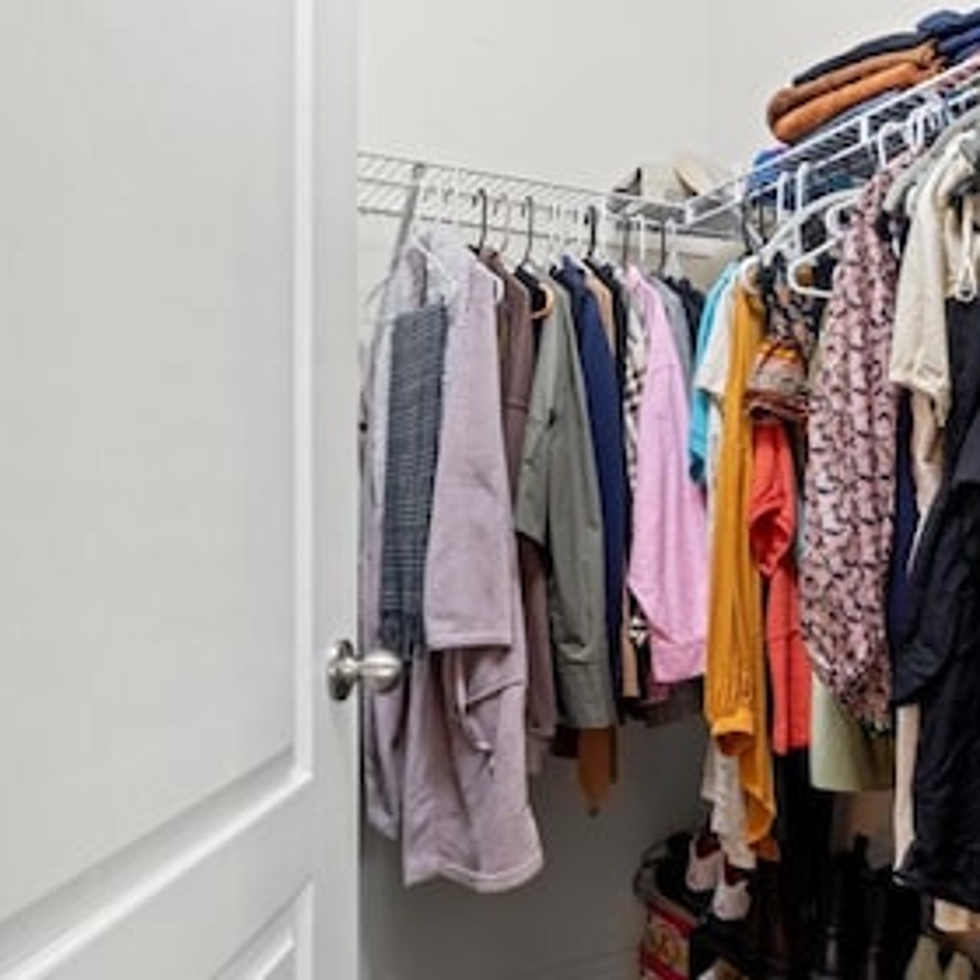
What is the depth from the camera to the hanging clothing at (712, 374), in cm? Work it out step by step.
Opposite edges: (728, 264), (694, 480)
Real size parallel to the image plane ≈ 35.6 cm
Size in the image = sqrt((728 - 694)^2 + (480 - 264)^2) = 219 px
Focal length ≈ 950 px
Distance = focal length * real size / size in the image = 950 * 35.6 / 219 = 154.4 cm
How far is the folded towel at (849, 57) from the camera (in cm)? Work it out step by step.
Opposite edges: (792, 78), (922, 36)
Real size parallel to the image plane ≈ 21.0 cm
Size in the image = sqrt((922 - 792)^2 + (78 - 36)^2) = 137 px
Distance = focal length * real size / size in the image = 950 * 21.0 / 137 = 145.6 cm
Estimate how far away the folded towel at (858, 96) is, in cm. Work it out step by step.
Opposite edges: (773, 137), (928, 61)
Real size parallel to the image plane ≈ 26.9 cm
Size in the image = sqrt((928 - 773)^2 + (137 - 61)^2) = 173 px
Distance = focal length * real size / size in the image = 950 * 26.9 / 173 = 147.7 cm
